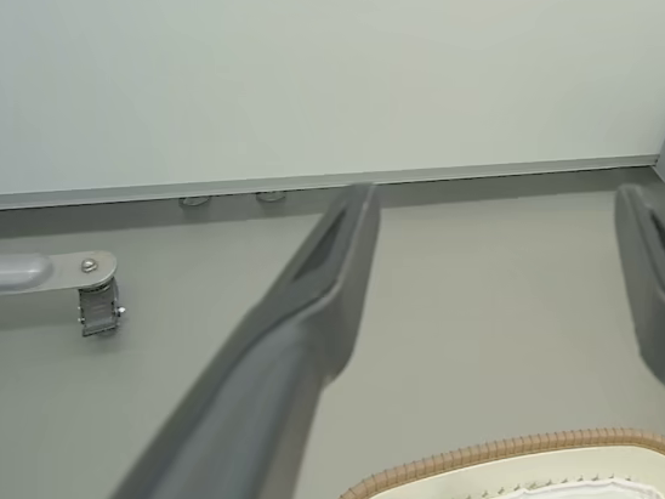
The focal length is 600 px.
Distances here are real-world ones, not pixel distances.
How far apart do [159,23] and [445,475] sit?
52.0 cm

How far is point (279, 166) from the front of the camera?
778mm

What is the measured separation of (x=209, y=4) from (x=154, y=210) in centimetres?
33.8

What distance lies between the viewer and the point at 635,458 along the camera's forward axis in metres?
0.43

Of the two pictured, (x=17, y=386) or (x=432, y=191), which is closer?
(x=17, y=386)

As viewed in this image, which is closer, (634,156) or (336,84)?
(336,84)

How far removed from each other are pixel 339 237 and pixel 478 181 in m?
0.85

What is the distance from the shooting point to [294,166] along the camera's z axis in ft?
2.56

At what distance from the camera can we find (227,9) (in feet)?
2.10

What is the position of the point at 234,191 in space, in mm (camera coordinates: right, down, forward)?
(-119, -76, 798)

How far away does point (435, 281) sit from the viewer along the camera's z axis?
2.509 ft

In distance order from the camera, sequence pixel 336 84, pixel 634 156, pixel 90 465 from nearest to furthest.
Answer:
pixel 90 465
pixel 336 84
pixel 634 156

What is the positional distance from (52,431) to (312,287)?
0.64m

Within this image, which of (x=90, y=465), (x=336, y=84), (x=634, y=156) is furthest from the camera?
(x=634, y=156)

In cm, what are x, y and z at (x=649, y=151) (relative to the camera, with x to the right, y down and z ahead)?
(47.4, -14.9, 80.6)

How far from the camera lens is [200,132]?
0.74 metres

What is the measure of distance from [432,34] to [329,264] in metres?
0.63

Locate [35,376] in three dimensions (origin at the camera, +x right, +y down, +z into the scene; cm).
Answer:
(-29.8, 13.0, 69.7)

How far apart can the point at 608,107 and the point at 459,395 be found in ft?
1.45

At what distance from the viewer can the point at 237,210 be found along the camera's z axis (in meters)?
0.88

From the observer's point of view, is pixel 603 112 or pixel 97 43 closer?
pixel 97 43

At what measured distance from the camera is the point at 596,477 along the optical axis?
455 millimetres

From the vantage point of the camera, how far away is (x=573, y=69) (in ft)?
2.32
